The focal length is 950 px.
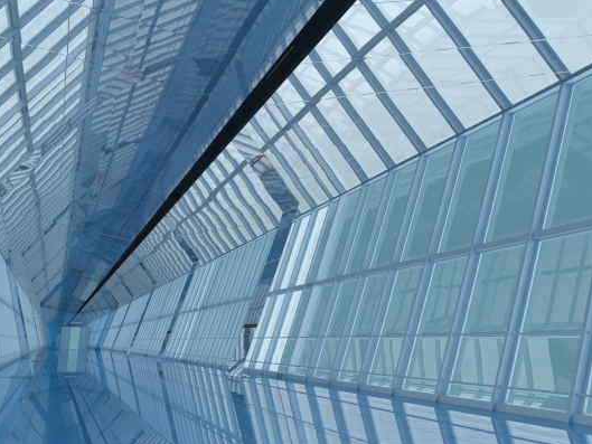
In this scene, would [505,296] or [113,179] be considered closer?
[113,179]

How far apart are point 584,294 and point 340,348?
19267 mm

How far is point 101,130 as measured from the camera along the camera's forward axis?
49.1ft

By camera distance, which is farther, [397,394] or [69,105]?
[397,394]

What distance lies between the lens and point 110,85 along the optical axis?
1224cm

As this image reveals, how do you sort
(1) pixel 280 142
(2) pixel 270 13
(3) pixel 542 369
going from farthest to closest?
(3) pixel 542 369 > (1) pixel 280 142 > (2) pixel 270 13

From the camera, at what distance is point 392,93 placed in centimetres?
1237

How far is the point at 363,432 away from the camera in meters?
9.62

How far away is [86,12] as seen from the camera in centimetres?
962

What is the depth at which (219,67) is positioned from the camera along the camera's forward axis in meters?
10.5

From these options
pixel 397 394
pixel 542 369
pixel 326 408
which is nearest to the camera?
pixel 326 408

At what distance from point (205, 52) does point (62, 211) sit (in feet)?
54.7

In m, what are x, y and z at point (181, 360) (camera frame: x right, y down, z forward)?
(-4.79, 5.64, 43.37)

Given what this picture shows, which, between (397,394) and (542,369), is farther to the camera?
(542,369)

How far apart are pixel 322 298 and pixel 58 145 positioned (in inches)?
945

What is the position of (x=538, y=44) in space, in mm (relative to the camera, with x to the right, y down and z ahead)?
(2839, -2047, 10782)

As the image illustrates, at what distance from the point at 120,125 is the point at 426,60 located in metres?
5.51

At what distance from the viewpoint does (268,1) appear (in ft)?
26.9

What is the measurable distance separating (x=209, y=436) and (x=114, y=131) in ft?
22.6

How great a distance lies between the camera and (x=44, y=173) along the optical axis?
66.7 feet

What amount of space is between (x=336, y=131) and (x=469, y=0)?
21.0 ft

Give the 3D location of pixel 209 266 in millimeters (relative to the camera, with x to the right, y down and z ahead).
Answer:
(-3773, 1797, 44021)

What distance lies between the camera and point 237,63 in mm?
10159
